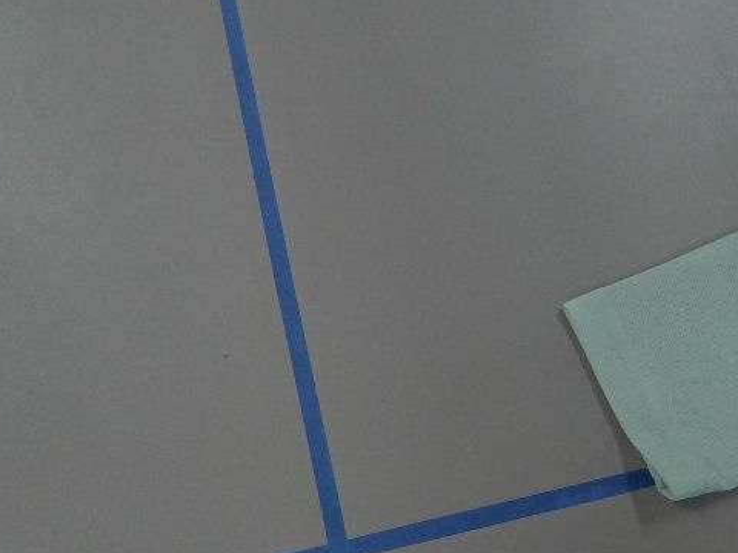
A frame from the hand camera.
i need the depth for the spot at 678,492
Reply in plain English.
The camera sees the spot at 678,492 at a depth of 35.3 cm.
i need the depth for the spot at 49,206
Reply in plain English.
The camera sees the spot at 49,206 at a depth of 42.1 cm.
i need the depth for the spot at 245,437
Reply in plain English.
The camera sees the spot at 245,437 at a depth of 37.8 cm.
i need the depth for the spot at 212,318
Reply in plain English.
The camera sees the spot at 212,318 at a depth of 39.7 cm.
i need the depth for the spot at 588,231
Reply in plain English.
The camera sees the spot at 588,231 at a depth of 40.0 cm.
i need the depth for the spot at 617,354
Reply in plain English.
The camera sees the spot at 617,354 at a depth of 37.8 cm.
